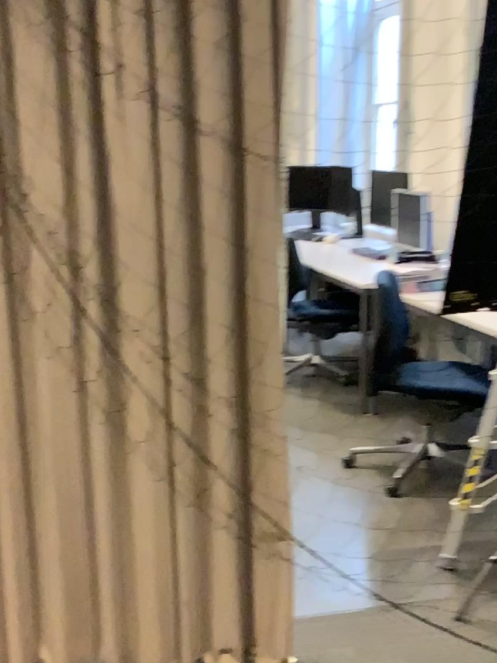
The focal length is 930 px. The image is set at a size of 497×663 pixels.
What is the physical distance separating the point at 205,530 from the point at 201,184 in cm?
98

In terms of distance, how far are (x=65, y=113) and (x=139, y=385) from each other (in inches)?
29.4

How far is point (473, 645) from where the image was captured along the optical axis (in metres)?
2.82

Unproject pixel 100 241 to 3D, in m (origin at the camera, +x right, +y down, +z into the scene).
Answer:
(-0.38, -0.23, 2.42)

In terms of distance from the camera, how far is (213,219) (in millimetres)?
2538

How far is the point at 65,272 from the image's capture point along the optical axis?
245cm

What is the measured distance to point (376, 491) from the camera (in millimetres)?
4025

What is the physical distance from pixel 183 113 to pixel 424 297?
2.39m

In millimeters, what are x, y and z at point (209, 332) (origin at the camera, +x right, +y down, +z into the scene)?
(-108, 5, 2593)

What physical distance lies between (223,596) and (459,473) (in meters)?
1.73

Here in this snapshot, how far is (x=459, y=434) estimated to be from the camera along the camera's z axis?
4281 millimetres

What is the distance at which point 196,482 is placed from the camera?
2664 millimetres

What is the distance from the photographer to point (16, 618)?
2651 mm

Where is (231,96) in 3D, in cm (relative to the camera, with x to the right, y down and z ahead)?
(-4, -61, 248)

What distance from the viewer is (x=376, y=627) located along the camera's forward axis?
2926 mm

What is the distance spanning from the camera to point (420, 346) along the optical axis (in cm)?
440
